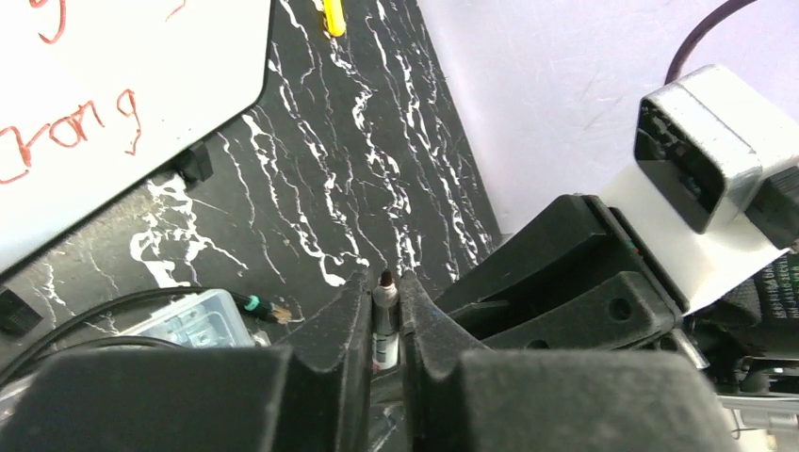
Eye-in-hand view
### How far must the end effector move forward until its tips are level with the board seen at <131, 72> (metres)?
0.128 m

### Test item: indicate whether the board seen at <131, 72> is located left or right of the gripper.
Left

